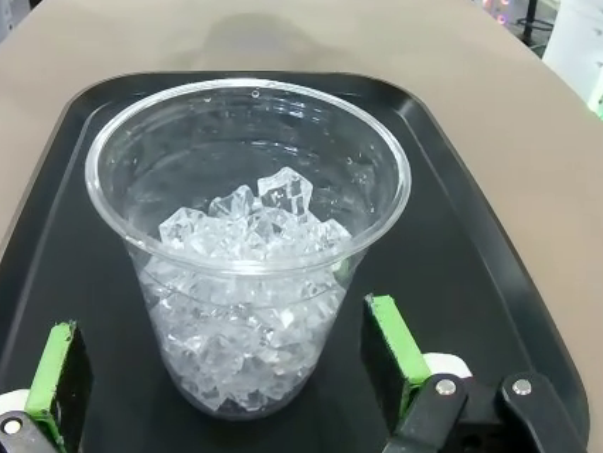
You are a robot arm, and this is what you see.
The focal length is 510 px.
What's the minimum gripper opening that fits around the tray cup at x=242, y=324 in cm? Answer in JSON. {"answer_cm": 8.6}
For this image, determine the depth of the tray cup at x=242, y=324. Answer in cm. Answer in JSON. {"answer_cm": 13.7}
